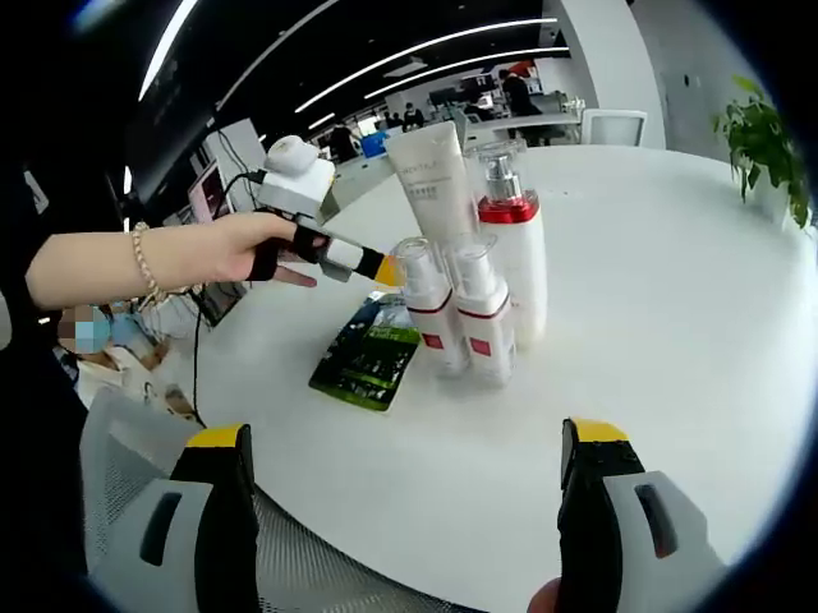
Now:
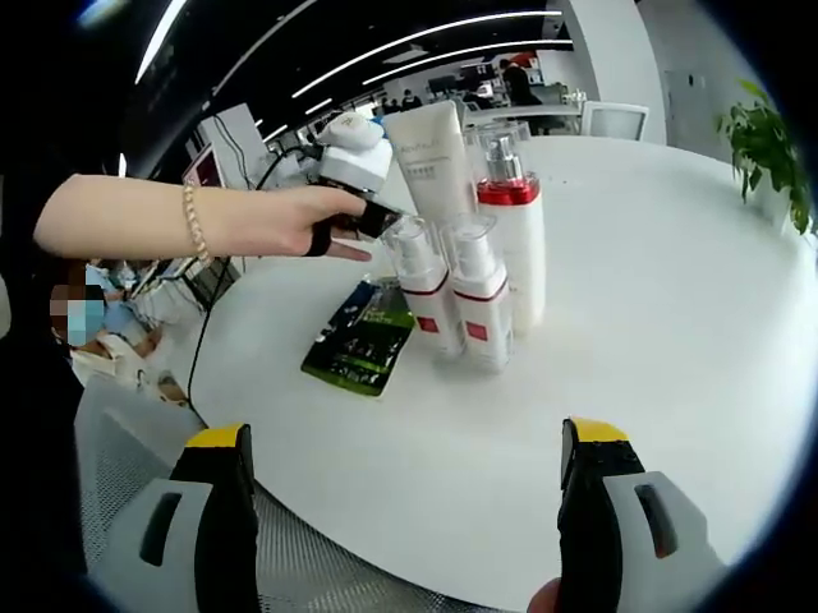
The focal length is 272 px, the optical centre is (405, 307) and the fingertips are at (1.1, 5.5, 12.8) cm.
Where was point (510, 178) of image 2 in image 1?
[510, 196]
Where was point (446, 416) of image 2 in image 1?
[451, 430]
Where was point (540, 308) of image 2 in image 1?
[541, 322]
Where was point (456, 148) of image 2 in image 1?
[457, 169]
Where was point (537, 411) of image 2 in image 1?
[540, 423]
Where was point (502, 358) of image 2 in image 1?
[506, 372]
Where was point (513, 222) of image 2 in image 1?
[513, 240]
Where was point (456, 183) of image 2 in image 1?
[458, 203]
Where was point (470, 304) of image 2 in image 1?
[474, 321]
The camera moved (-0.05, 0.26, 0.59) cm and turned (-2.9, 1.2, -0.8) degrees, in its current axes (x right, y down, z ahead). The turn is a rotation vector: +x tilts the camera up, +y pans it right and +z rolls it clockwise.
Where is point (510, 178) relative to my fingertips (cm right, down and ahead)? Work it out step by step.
Match in image 1: (510, 196)
Lens distortion: too large to triangulate
Depth ≈ 14.1 cm
Right of the camera ≈ 6.3 cm
Down from the camera ≈ -7.8 cm
Offset = (right, down, depth) − fingertips = (6.3, -7.8, 14.1) − (1.1, 5.5, 12.8) = (5.2, -13.3, 1.3) cm
Between the fingers? no
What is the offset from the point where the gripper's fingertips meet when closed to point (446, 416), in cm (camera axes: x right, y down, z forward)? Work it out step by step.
Match in image 1: (451, 430)
Lens distortion: small
Without the rotation = (451, 430) rotated by (2.9, -1.2, 0.8) degrees = (443, 414)
Disparity in x = 443 − 446 = -3 px, too small to triangulate
Depth ≈ 19.0 cm
Right of the camera ≈ 3.1 cm
Down from the camera ≈ 8.2 cm
Offset = (right, down, depth) − fingertips = (3.1, 8.2, 19.0) − (1.1, 5.5, 12.8) = (2.0, 2.7, 6.2) cm
Between the fingers? no
